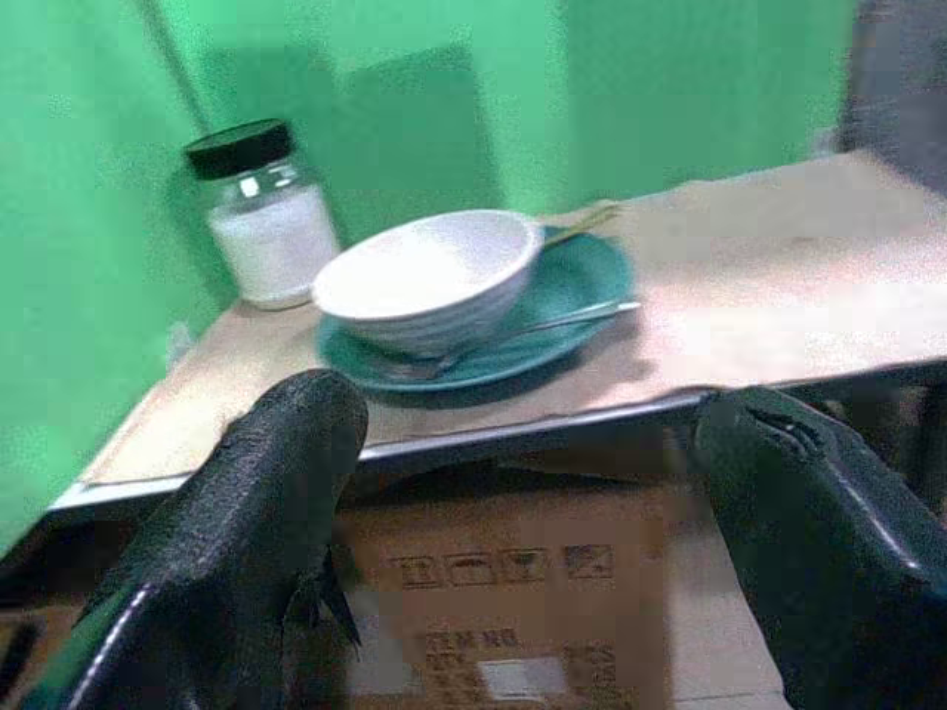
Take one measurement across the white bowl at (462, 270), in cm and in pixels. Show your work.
Physical size ≈ 14.1 cm
Opposite edges: (342, 323), (542, 236)
Size in the image = √((542 − 342)² + (323 − 236)²) = 218 px
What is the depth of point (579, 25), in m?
0.520
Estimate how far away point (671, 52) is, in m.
0.528
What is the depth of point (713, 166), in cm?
57.9
